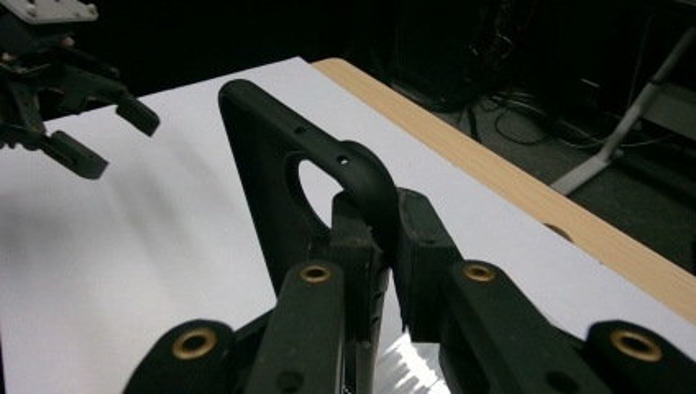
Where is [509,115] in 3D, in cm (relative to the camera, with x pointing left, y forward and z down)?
(-80.7, 176.7, -40.1)

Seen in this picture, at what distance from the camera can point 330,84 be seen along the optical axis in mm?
631

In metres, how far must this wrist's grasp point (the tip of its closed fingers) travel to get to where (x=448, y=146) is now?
0.468

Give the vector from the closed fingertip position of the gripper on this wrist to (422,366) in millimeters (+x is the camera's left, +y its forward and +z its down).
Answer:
(-54, 182, 135)

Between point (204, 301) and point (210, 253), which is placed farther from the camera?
point (210, 253)

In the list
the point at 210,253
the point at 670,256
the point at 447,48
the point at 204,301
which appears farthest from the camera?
the point at 447,48

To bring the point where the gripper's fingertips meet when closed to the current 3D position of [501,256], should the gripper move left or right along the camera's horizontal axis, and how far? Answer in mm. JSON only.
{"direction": "right", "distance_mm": 155}

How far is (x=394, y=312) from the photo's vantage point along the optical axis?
1.076ft

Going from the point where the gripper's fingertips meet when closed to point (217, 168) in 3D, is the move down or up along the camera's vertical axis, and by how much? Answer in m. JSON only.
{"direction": "up", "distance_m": 0.043}

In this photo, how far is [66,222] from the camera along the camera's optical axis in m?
0.386

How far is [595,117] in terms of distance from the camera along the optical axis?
1744 mm

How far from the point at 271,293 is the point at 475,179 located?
0.295 meters

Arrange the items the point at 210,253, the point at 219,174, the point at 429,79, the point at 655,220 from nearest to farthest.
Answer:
the point at 210,253 → the point at 219,174 → the point at 655,220 → the point at 429,79

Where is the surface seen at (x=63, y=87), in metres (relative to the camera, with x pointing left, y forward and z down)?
(0.242, 0.302, -0.093)

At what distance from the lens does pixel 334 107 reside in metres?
0.579

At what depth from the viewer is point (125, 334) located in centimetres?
30.4

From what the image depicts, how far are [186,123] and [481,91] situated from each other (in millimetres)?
1645

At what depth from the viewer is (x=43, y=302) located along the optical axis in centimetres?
32.1

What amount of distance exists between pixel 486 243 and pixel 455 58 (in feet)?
4.558

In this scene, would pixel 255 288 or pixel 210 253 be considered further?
pixel 210 253

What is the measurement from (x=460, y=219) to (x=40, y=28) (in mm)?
419

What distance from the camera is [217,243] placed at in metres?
0.376

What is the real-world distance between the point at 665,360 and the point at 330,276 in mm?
53

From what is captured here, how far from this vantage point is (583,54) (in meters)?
1.560

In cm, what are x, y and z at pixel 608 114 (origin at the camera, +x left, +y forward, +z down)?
(-122.1, 165.7, -38.6)

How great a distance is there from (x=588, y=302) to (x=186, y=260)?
15.74 inches
